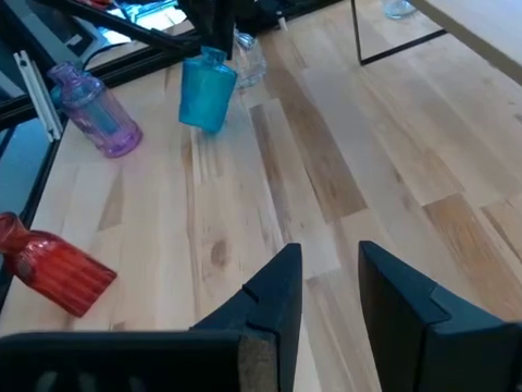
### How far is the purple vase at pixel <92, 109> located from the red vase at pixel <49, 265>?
It comes to 23.1 centimetres.

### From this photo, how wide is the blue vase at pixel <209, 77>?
6.2 centimetres or so.

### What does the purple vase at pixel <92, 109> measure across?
roughly 6.0 centimetres

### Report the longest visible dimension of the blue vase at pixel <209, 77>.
I make the blue vase at pixel <209, 77> about 9.9 centimetres.

